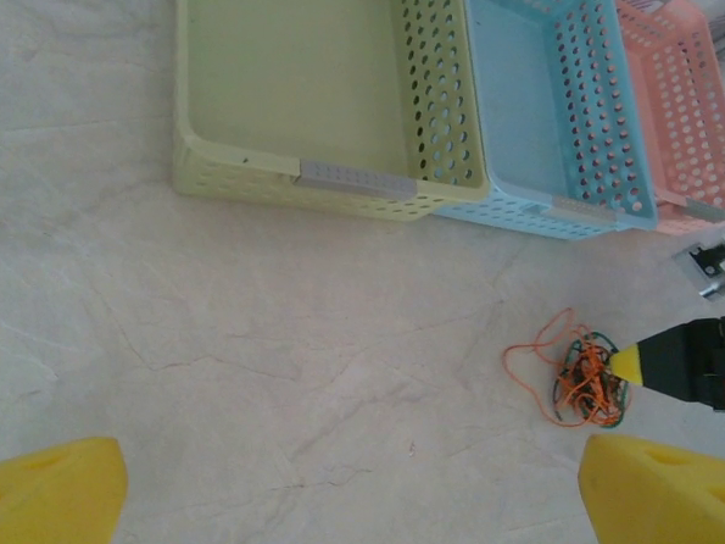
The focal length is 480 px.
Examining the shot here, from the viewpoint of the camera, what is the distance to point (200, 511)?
269 mm

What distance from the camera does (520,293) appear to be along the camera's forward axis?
0.448 metres

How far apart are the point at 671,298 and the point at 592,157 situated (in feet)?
0.705

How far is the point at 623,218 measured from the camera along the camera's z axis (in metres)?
0.410

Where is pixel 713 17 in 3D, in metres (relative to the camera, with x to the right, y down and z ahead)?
(0.541, -0.392, 0.757)

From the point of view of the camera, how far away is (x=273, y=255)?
333 millimetres

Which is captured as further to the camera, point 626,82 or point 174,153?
point 626,82

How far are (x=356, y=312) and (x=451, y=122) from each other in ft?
0.537

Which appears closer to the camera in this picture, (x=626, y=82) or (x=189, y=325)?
(x=189, y=325)

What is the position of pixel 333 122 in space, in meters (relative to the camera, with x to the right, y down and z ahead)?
(-0.024, -0.120, 0.386)

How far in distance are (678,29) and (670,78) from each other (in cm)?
6.0

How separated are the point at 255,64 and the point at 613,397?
421 mm

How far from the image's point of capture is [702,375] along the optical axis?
363mm

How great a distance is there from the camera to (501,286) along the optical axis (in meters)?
0.438

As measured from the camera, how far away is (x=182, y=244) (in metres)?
0.303

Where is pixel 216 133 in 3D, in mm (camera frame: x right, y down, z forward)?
(-102, -97, 332)

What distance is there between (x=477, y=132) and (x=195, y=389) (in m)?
0.259

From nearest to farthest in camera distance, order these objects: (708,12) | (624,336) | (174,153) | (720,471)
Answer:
(720,471)
(174,153)
(624,336)
(708,12)

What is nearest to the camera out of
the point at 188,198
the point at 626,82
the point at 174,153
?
the point at 174,153

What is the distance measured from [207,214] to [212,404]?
0.405 feet

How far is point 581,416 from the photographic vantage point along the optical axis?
0.447 metres

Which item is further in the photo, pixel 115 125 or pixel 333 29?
pixel 333 29

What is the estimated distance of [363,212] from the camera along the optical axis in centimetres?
36.6
